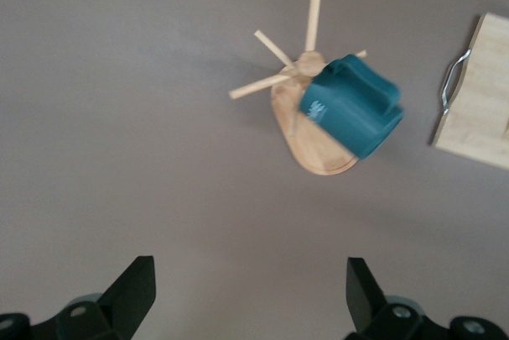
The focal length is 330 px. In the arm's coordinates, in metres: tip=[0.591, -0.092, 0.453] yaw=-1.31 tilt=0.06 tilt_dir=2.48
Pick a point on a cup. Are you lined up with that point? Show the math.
Cup: at (352, 109)
Where the gripper would land: (276, 157)
Gap right in the image: about 0.089 m
Gap up in the image: about 0.085 m
Image right, in the arm's axes = (cos(yaw), sin(yaw)) = (cos(-1.31), sin(-1.31)) = (0.258, -0.966)
Image up, in the arm's axes = (-sin(yaw), cos(yaw)) = (0.966, 0.258)
Move = gap right * image right + gap up * image up = 0.089 * (0.258, -0.966) + 0.085 * (0.966, 0.258) = (0.105, -0.064) m
New position = tip + move = (0.591, -0.092) + (0.105, -0.064) = (0.696, -0.156) m
Distance to move = sqrt(0.105^2 + (-0.064)^2) = 0.123 m
Lined up (within 0.02 m)? 0.123 >= 0.02, so no
